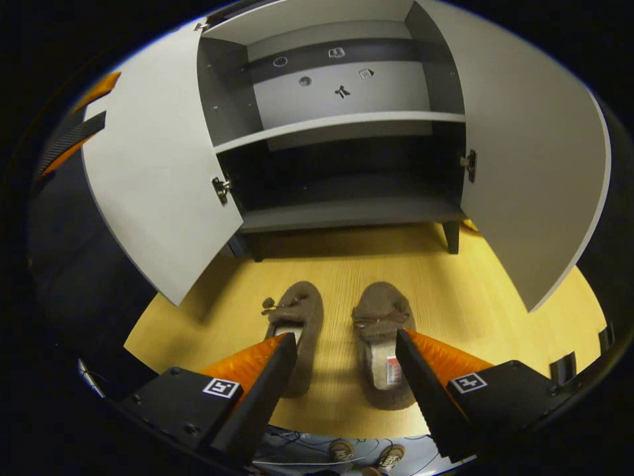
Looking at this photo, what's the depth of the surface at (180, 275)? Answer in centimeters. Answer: 28.5 centimeters
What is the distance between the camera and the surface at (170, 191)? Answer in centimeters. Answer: 26.9 centimeters
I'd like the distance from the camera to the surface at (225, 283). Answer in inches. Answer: 19.0 inches
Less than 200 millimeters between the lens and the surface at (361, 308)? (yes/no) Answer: no
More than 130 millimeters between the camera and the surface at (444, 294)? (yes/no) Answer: yes
